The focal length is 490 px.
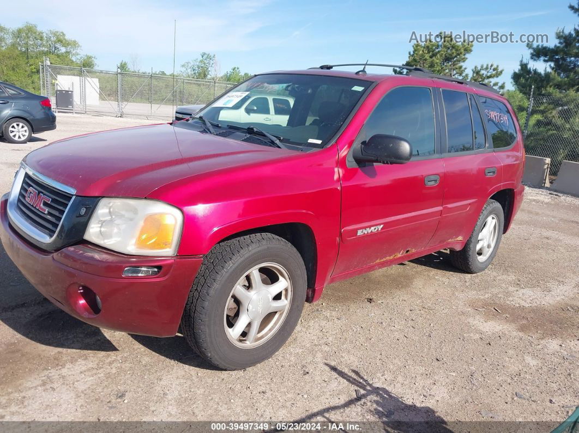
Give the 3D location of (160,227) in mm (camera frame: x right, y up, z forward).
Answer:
(-646, -57, 2430)

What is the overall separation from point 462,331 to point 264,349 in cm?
172

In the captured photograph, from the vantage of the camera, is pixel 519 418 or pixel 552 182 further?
pixel 552 182

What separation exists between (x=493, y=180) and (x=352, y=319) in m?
2.08

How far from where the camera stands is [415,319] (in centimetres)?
394

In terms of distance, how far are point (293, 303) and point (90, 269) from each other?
1.27 m

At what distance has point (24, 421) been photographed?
7.72 feet

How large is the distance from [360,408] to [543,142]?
14.4 meters

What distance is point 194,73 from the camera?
55281 mm

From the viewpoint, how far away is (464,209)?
14.5ft

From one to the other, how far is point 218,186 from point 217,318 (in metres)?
0.73

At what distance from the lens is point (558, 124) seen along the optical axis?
1437 cm

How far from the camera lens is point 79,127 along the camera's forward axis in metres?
16.2

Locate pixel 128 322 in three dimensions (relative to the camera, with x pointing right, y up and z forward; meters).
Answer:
(-0.83, -0.55, 2.50)

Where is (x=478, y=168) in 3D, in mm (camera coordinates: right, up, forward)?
(1718, 441, 4410)

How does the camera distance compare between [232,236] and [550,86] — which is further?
[550,86]

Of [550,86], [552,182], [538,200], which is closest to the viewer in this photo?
[538,200]

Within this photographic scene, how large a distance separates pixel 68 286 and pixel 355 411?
1669 mm

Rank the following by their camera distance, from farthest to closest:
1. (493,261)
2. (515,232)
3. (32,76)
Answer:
1. (32,76)
2. (515,232)
3. (493,261)

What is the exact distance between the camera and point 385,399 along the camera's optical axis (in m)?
2.84

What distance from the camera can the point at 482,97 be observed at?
4.82 meters

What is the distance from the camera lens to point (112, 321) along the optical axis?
249 cm

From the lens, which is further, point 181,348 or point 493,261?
point 493,261
